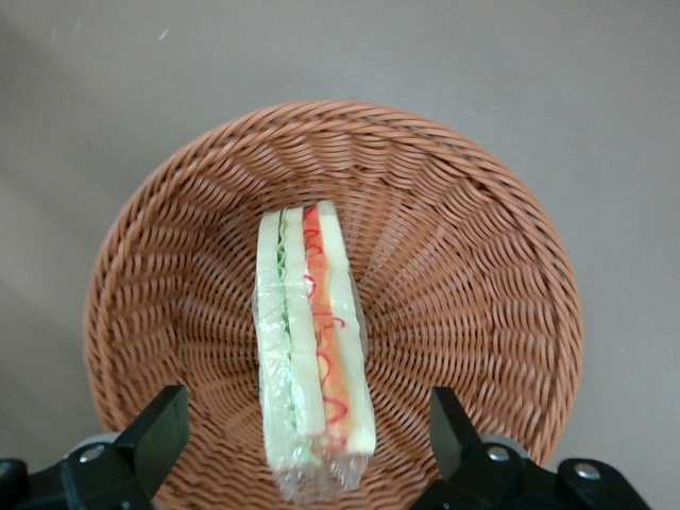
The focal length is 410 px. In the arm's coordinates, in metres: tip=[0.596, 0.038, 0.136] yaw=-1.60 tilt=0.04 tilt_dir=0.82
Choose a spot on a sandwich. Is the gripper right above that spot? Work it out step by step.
Sandwich: pixel (312, 340)
Spot straight below the gripper: (317, 370)
Error right in the image ≈ -0.003 m
Error up in the image ≈ 0.009 m
Image right, in the arm's axes = (cos(yaw), sin(yaw)) = (cos(-1.60), sin(-1.60)) = (-0.029, -1.000)
Image up, in the arm's axes = (-sin(yaw), cos(yaw)) = (1.000, -0.029)
Move = error right × image right + error up × image up = -0.003 × (-0.029, -1.000) + 0.009 × (1.000, -0.029) = (0.009, 0.003) m
Goal = tip + move = (0.596, 0.038) + (0.009, 0.003) = (0.605, 0.041) m
Length of the move = √(0.009² + 0.003²) = 0.009 m
Lined up (within 0.02 m)? 0.009 < 0.02, so yes
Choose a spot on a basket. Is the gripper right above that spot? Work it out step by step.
Basket: pixel (468, 266)
Spot straight below the gripper: (317, 370)
Error right in the image ≈ 0.093 m
Error up in the image ≈ 0.031 m
Image right, in the arm's axes = (cos(yaw), sin(yaw)) = (cos(-1.60), sin(-1.60)) = (-0.029, -1.000)
Image up, in the arm's axes = (-sin(yaw), cos(yaw)) = (1.000, -0.029)
Move = error right × image right + error up × image up = 0.093 × (-0.029, -1.000) + 0.031 × (1.000, -0.029) = (0.028, -0.094) m
Goal = tip + move = (0.596, 0.038) + (0.028, -0.094) = (0.624, -0.056) m
Length of the move = √(0.028² + (-0.094)²) = 0.098 m
Lined up (within 0.02 m)? 0.098 ≥ 0.02, so no
